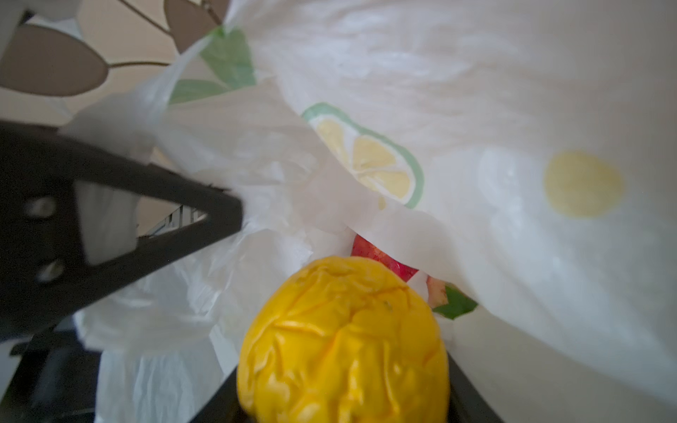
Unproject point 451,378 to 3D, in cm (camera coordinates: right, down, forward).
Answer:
(2.9, 4.5, 6.6)

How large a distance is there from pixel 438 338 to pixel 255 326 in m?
0.055

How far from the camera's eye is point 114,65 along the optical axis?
0.333m

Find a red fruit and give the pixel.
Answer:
(381, 256)

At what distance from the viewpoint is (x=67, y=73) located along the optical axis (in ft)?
1.049

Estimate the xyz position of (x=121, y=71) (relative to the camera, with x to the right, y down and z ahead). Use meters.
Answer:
(-0.323, -0.181, 0.340)

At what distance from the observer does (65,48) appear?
304mm

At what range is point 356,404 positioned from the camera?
54mm

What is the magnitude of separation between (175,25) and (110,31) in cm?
7.7

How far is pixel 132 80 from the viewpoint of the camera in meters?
0.351

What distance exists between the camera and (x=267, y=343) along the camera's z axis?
64 millimetres

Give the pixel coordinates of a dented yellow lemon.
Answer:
[344,340]

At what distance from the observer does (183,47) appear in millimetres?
350

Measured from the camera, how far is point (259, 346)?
65mm

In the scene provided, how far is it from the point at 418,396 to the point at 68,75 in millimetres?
517

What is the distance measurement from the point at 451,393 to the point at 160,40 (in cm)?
47.9
